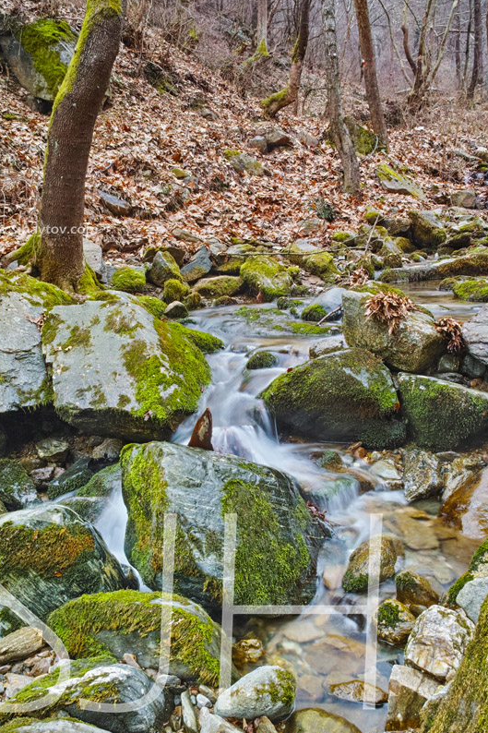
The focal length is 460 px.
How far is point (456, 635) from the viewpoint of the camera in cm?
244

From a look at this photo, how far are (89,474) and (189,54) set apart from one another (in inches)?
757

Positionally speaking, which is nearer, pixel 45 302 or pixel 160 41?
pixel 45 302

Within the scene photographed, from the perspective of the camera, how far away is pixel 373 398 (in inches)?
193

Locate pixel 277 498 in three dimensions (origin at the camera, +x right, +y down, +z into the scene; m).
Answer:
(0.27, 1.07, 3.79)

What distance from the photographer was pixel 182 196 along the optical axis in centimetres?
1164

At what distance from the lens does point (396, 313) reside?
17.3 ft

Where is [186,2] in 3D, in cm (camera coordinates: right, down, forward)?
(-246, -1562, 1956)

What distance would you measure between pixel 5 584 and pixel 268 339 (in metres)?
5.00

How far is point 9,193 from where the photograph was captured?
364 inches

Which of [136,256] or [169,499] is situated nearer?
[169,499]

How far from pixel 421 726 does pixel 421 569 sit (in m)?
1.45

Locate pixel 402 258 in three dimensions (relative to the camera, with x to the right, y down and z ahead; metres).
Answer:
(3.65, -2.47, 10.60)

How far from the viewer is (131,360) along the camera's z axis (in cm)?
492

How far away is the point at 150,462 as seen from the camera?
12.0 ft

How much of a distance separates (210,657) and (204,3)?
27.8 meters

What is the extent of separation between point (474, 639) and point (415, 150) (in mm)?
19718

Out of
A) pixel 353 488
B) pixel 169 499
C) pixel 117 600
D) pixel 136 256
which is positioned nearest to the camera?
pixel 117 600

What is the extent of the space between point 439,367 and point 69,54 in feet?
42.7

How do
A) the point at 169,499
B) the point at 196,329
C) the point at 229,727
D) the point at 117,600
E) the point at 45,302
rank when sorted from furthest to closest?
1. the point at 196,329
2. the point at 45,302
3. the point at 169,499
4. the point at 117,600
5. the point at 229,727

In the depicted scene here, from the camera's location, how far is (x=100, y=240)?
30.8 ft

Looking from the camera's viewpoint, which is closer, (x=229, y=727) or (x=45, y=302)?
(x=229, y=727)

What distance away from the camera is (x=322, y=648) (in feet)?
10.0
